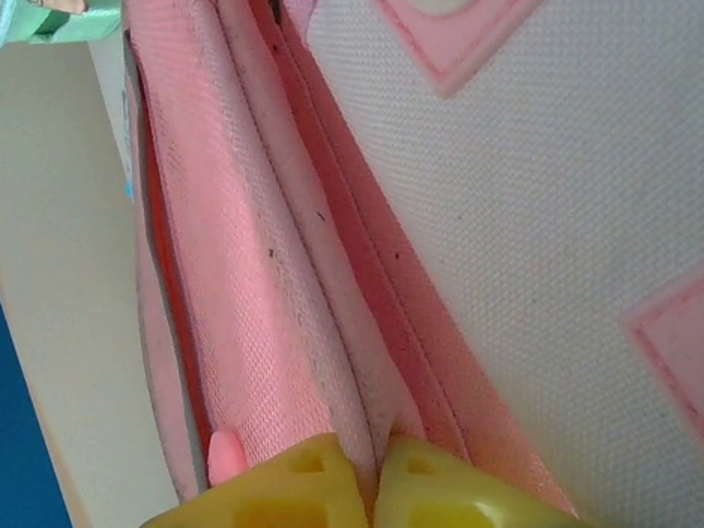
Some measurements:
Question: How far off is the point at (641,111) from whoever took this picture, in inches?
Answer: Maybe 2.7 inches.

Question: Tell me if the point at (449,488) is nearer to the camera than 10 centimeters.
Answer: yes

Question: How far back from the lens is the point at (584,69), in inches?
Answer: The camera is 2.8 inches from the point at (584,69).

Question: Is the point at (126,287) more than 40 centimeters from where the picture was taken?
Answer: yes

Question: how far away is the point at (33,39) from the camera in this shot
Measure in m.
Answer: It's 0.427 meters away.

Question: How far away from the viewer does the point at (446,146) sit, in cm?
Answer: Depth: 9.1 centimeters.

